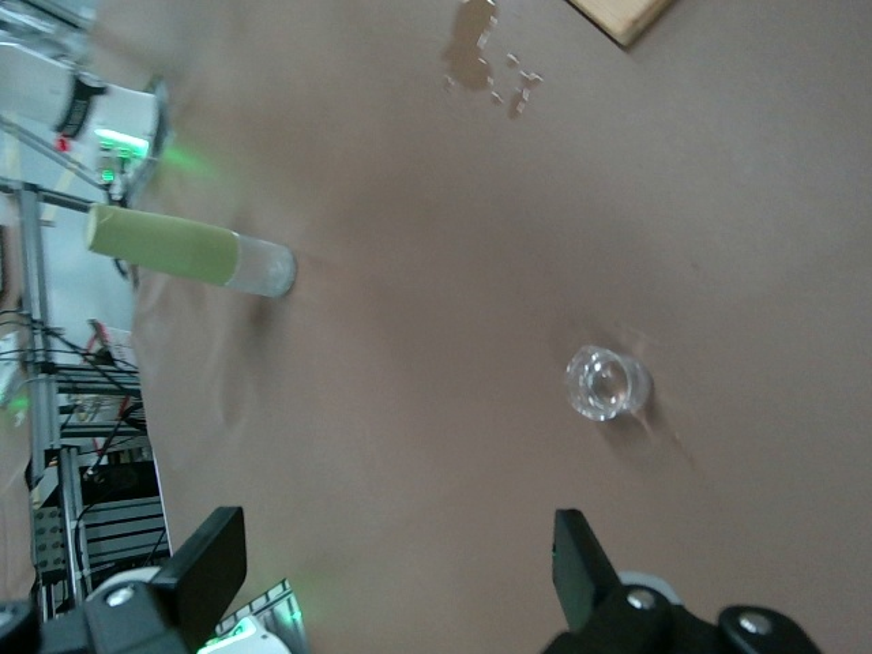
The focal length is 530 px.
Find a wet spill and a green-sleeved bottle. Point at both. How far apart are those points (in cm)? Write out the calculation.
Wet spill: pixel (481, 63), depth ≈ 54.6 cm
Green-sleeved bottle: pixel (192, 252), depth ≈ 60.0 cm
Gap across the image ≈ 37.7 cm
Depth gap = 60.0 - 54.6 = 5.4 cm
Distance = sqrt(gap across the image^2 + depth gap^2) = sqrt(37.7^2 + 5.4^2) = 38.1 cm
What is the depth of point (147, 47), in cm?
113.8
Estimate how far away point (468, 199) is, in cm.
53.6
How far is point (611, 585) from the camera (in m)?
0.114
